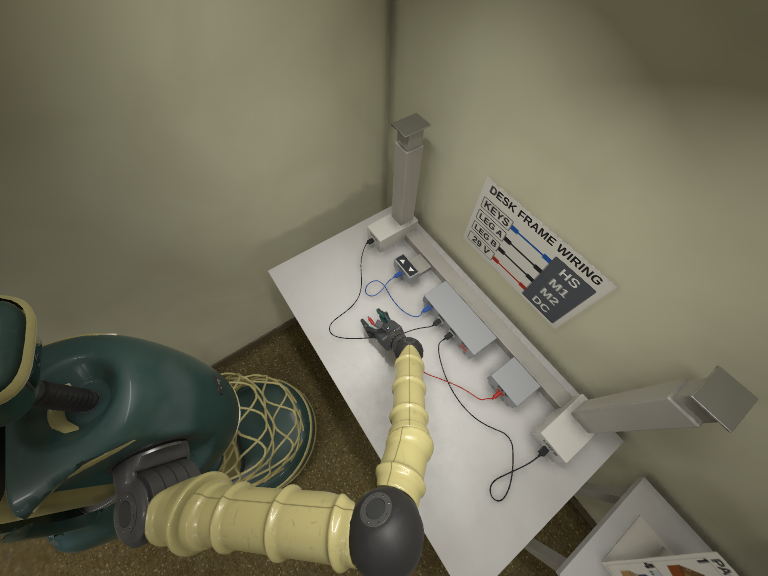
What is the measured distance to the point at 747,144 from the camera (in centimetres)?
45.0

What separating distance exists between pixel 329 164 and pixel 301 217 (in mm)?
266

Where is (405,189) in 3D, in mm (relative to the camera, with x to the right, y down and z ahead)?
(78, -357, 1090)

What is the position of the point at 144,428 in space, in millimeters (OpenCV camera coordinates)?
(-475, 278, 595)

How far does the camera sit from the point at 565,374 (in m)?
1.086

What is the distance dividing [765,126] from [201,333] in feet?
6.196

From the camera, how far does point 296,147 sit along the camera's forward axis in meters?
1.054

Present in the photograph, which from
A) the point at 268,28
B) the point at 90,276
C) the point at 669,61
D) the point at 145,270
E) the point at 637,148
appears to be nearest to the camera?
the point at 669,61

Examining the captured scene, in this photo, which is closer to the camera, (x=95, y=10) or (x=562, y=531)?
(x=95, y=10)

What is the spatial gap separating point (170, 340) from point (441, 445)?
1.309 m

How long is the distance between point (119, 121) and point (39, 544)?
208.2 centimetres

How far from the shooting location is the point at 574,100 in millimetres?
612

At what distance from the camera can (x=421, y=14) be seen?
81.5cm

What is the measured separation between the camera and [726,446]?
2.353 feet

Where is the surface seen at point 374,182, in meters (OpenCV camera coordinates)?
(-0.045, -0.503, 1.432)

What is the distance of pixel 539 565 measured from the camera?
4.733 feet

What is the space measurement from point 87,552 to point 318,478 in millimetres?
1123

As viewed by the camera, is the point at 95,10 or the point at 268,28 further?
the point at 268,28

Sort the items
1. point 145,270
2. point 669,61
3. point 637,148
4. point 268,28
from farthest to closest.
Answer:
point 145,270 > point 268,28 > point 637,148 > point 669,61

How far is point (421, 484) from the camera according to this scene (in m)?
0.504

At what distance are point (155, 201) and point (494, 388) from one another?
4.102 feet

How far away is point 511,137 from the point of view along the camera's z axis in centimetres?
77.7

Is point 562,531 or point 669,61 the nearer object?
point 669,61
